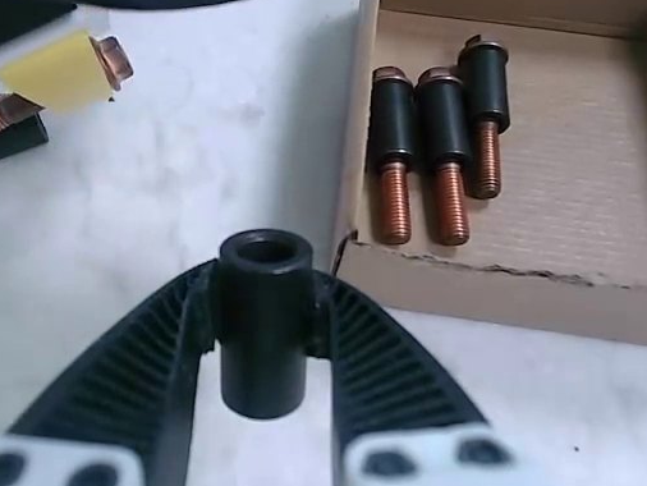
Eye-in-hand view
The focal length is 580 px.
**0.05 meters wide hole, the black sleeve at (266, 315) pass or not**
yep

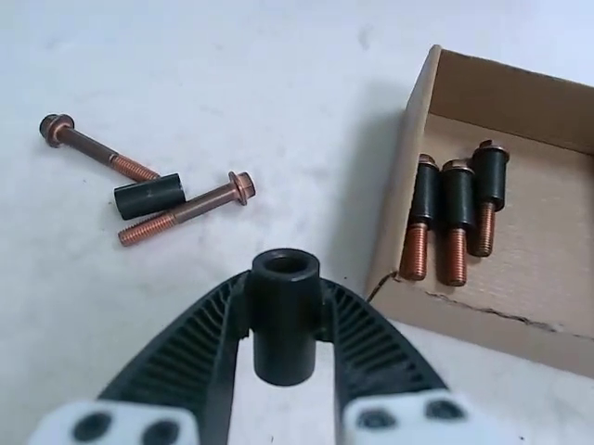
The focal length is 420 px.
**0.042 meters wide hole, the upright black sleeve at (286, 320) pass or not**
yep

